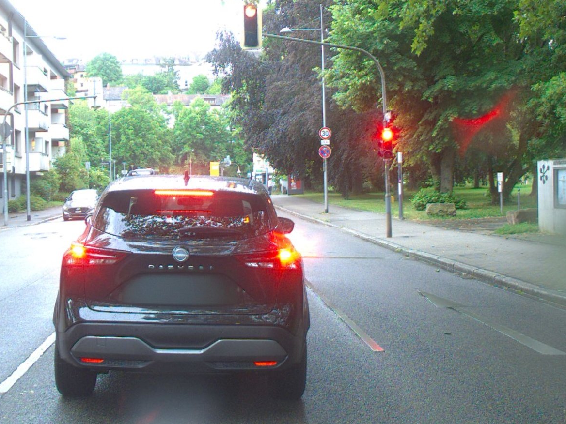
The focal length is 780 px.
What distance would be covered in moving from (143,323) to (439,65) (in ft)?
102

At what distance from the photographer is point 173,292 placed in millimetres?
5056

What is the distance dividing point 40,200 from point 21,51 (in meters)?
9.47

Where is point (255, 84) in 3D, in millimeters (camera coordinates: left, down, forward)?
(2263, -9936, 63677)

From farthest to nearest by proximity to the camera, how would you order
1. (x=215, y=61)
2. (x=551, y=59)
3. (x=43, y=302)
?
(x=215, y=61) > (x=551, y=59) > (x=43, y=302)

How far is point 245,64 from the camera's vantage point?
62.2m

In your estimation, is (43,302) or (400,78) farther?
(400,78)

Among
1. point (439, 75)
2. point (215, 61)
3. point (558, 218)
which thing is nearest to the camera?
point (558, 218)

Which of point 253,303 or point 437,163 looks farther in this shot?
point 437,163

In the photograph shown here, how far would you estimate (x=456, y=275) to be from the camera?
14541 mm

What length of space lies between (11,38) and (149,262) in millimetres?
39737

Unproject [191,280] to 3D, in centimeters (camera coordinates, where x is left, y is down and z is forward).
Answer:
(61, 43, 513)

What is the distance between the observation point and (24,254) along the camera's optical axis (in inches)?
725

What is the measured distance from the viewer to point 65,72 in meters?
71.0

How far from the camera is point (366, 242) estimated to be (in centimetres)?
2227

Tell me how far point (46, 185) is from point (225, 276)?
49561 mm

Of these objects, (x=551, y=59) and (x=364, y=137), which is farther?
(x=364, y=137)

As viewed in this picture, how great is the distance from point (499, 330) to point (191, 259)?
4924mm

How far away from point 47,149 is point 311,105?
90.8ft

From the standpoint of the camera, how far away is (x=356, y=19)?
3293 centimetres

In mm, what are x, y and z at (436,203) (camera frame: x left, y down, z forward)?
(-5881, -339, 30622)

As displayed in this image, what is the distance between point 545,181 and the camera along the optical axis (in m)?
21.4

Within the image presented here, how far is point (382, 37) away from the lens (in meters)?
32.3
